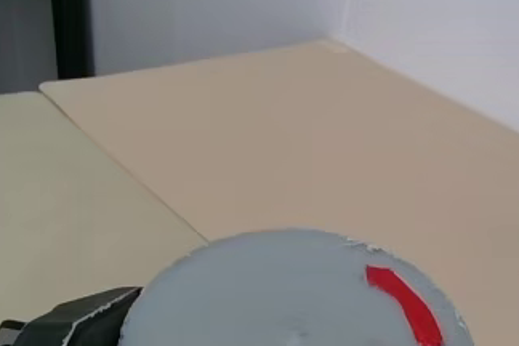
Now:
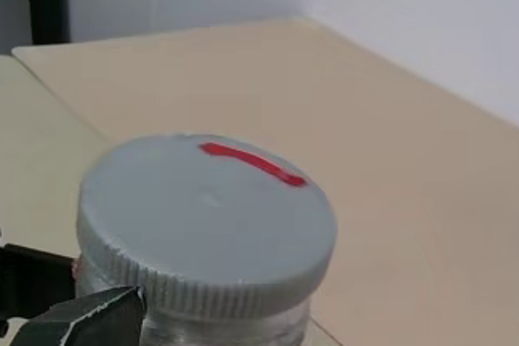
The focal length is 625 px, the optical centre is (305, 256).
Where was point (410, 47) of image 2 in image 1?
[442, 70]
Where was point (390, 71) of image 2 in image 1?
[420, 95]
